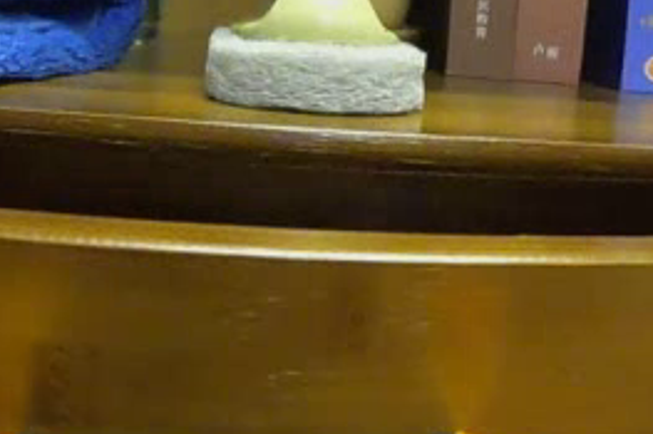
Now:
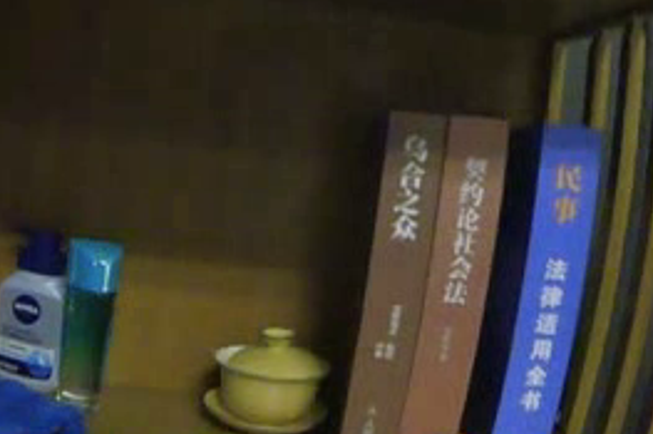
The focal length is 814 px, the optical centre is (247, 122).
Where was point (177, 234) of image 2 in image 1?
out of view
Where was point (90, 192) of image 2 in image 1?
out of view
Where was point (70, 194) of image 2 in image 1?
out of view
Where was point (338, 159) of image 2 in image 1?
out of view
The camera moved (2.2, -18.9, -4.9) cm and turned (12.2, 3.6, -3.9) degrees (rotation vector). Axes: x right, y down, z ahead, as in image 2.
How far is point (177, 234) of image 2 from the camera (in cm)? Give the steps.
Match in image 1: out of view, so can't triangulate
Depth: about 62.3 cm
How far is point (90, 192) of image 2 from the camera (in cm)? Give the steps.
Match in image 1: out of view, so can't triangulate
Depth: about 62.2 cm
